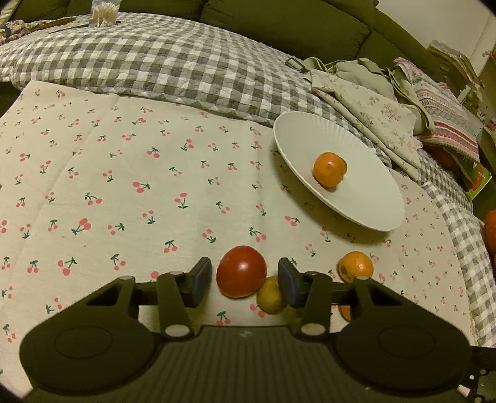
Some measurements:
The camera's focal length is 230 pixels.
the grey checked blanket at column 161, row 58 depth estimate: 0.27 metres
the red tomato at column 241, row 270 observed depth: 0.15 metres
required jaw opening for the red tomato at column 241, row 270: 0.03 metres
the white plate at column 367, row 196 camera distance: 0.30 metres
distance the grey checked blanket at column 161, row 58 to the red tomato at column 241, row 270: 0.31 metres
